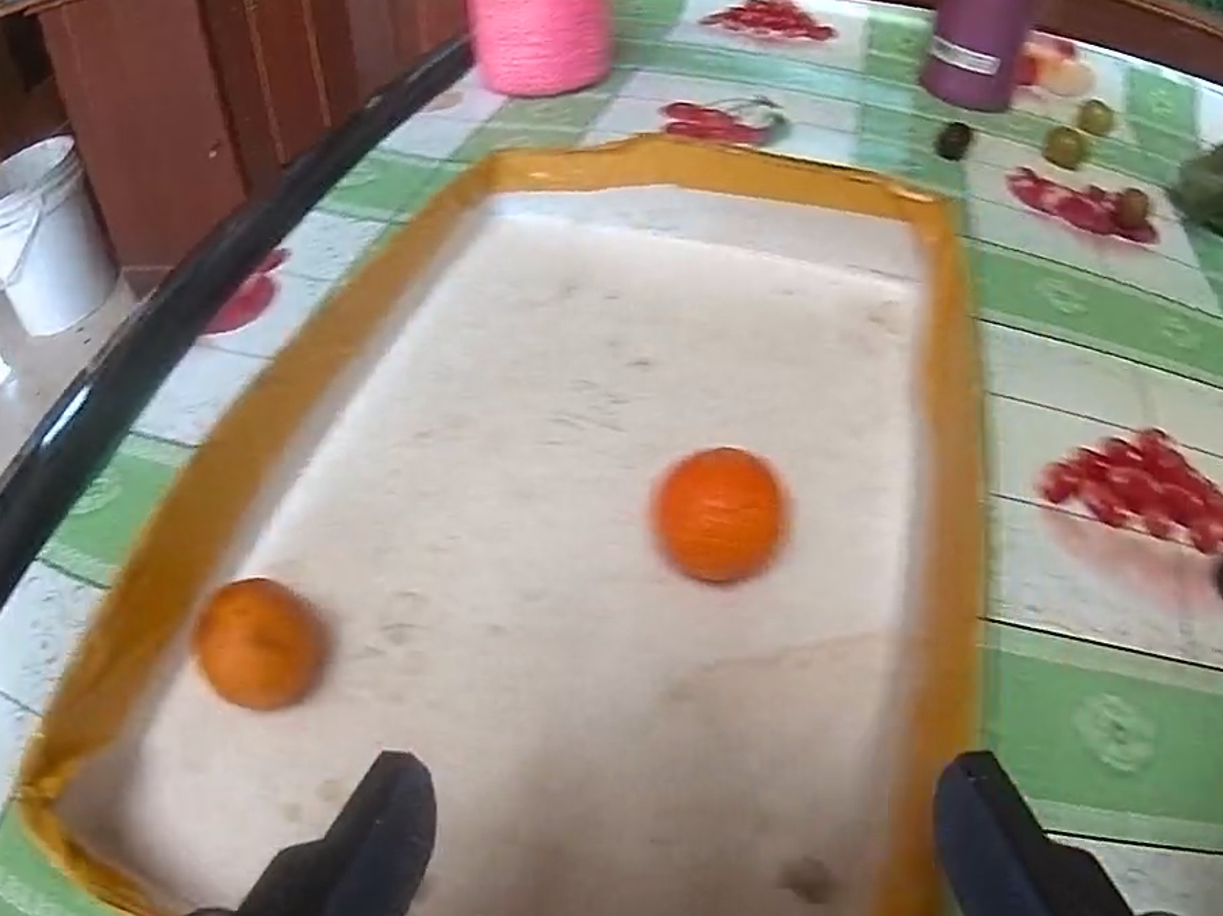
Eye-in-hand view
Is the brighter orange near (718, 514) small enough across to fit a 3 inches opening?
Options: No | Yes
Yes
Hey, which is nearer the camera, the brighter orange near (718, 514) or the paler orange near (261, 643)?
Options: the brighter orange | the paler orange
the paler orange
